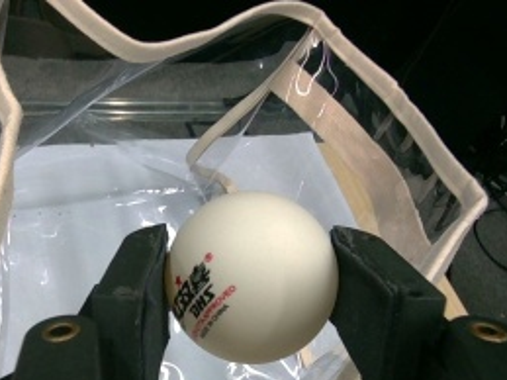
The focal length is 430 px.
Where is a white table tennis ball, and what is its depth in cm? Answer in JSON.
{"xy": [251, 267], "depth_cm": 8.4}
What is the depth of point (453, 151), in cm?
145.4
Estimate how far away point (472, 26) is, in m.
1.168
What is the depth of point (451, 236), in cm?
19.3
